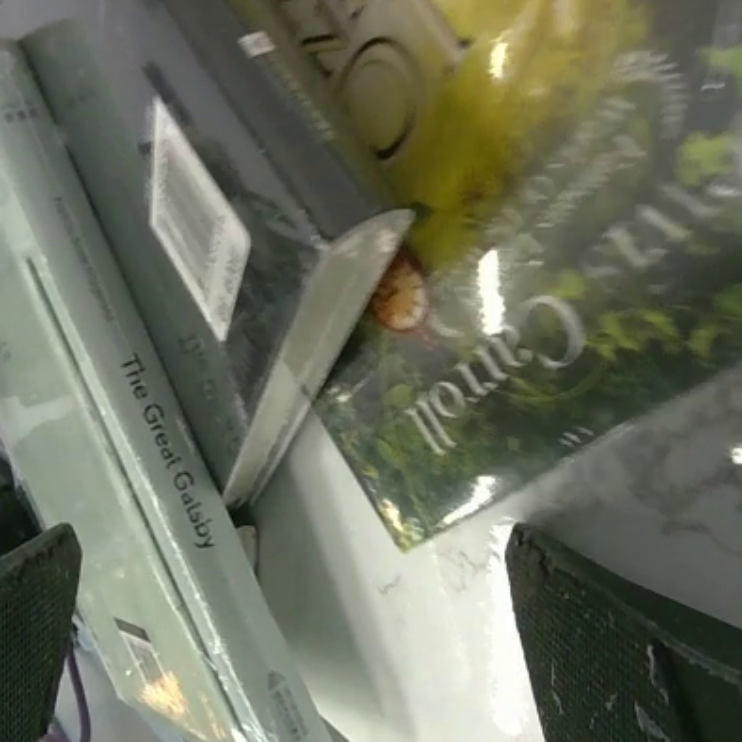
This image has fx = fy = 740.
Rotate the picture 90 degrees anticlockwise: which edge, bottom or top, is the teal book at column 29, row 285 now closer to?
bottom

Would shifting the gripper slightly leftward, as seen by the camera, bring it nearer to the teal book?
yes

